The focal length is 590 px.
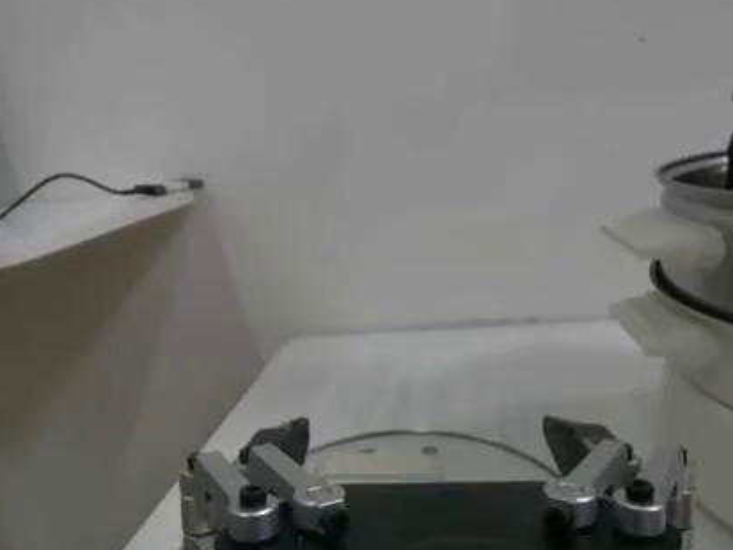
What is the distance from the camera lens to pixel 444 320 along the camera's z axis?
760mm

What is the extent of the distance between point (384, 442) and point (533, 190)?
0.36 metres

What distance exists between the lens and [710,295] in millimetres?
327

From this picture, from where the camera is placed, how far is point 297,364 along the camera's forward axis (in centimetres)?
70.3

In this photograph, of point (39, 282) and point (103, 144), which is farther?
point (39, 282)

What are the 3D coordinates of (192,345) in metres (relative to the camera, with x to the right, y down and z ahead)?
(-0.244, 0.099, 0.833)

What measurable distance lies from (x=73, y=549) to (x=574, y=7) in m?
1.08

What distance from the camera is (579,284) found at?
28.17 inches

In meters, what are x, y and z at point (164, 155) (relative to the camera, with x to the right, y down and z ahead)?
(-0.260, -0.154, 0.772)

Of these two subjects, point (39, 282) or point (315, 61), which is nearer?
point (315, 61)

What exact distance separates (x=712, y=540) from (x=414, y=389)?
12.18 inches

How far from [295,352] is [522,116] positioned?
1.302ft

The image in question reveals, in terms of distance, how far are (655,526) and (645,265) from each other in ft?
2.00

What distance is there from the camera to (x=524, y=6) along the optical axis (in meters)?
0.64

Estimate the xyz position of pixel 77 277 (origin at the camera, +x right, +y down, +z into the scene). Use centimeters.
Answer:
(-40.3, 0.4, 83.4)

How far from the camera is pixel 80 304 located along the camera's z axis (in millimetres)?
844

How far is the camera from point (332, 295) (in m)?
0.78

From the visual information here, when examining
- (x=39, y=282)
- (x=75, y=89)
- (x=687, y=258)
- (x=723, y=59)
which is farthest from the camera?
(x=39, y=282)

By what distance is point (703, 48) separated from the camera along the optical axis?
2.022 feet

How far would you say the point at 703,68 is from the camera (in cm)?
62.2

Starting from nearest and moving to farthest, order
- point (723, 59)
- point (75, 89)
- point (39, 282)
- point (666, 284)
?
1. point (666, 284)
2. point (723, 59)
3. point (75, 89)
4. point (39, 282)

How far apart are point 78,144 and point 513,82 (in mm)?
565

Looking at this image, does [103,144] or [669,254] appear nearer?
[669,254]
